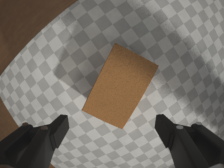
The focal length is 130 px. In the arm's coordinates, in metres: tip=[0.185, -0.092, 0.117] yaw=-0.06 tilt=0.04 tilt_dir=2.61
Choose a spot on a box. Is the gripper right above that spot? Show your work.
Box: pixel (119, 86)
Going straight down, the gripper lands at: (113, 96)
Error right in the image ≈ 0.007 m
Error up in the image ≈ 0.012 m
Image right, in the arm's axes = (cos(yaw), sin(yaw)) = (cos(-0.06), sin(-0.06)) = (0.998, -0.060)
Image up, in the arm's axes = (-sin(yaw), cos(yaw)) = (0.060, 0.998)
Move = error right × image right + error up × image up = 0.007 × (0.998, -0.060) + 0.012 × (0.060, 0.998) = (0.008, 0.012) m
New position = tip + move = (0.185, -0.092) + (0.008, 0.012) = (0.193, -0.080) m
Distance to move = √(0.008² + 0.012²) = 0.014 m
Lined up (within 0.02 m)? 0.014 < 0.02, so yes
